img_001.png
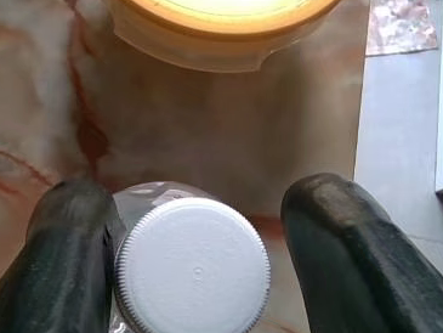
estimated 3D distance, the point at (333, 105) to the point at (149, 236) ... 19.5 cm.
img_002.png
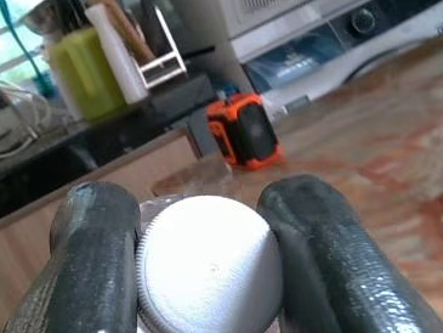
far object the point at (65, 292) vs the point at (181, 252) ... The point at (181, 252).
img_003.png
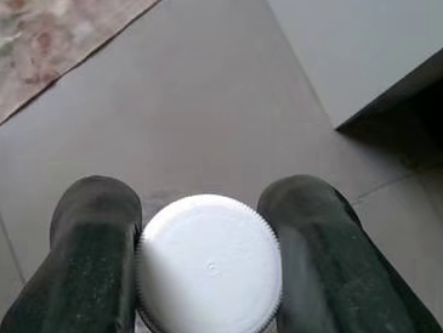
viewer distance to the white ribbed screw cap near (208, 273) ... 8.4 cm.
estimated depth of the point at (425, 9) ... 49.0 cm.
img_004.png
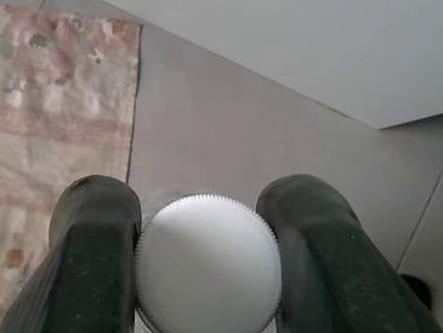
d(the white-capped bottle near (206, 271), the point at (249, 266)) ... 0.7 cm.
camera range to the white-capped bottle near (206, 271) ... 8.2 cm.
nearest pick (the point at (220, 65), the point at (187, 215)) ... The point at (187, 215).
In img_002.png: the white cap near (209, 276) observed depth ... 8.6 cm.
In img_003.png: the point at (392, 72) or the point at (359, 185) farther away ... The point at (359, 185).
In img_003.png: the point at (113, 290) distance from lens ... 6.3 cm.
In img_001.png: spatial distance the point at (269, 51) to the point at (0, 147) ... 13.1 cm.
